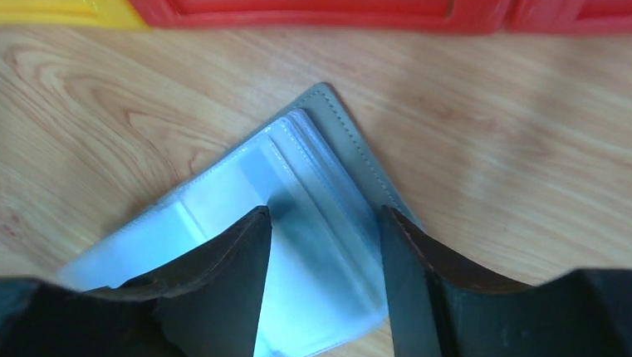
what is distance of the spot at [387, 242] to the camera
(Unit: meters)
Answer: About 0.120 meters.
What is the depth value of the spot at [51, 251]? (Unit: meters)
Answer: About 0.215 meters.
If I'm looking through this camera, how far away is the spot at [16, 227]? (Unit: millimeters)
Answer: About 217 millimeters.
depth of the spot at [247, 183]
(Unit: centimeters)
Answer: About 15.6 centimeters.
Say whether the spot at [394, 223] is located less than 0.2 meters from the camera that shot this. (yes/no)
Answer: Yes.
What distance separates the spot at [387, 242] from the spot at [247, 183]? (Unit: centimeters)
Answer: About 6.7 centimeters.
